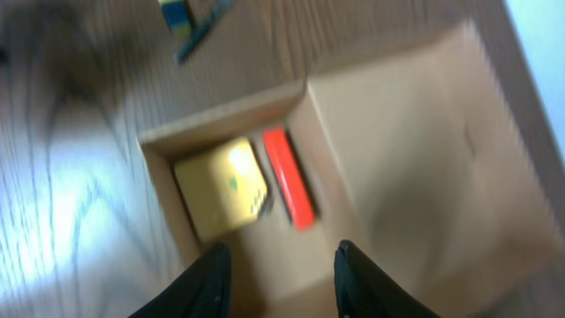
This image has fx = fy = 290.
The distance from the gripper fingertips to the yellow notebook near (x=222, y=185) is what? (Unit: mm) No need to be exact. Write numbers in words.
two hundred six millimetres
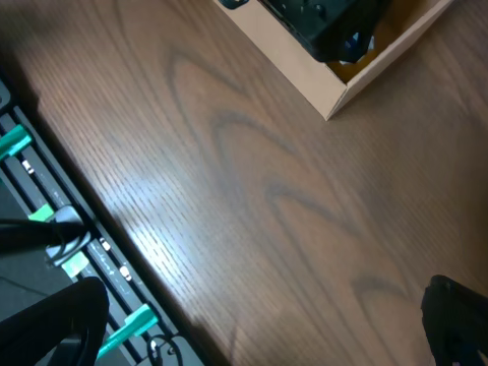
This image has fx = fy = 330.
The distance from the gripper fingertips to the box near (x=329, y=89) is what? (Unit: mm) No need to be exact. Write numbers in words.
two hundred thirty-three millimetres
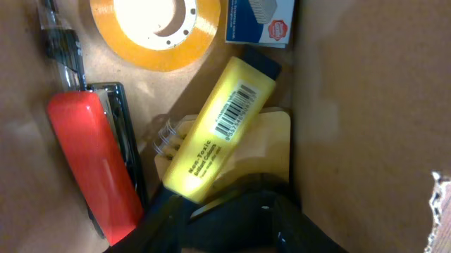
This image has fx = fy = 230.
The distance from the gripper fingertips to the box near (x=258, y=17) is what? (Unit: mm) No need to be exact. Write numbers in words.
eighty-five millimetres
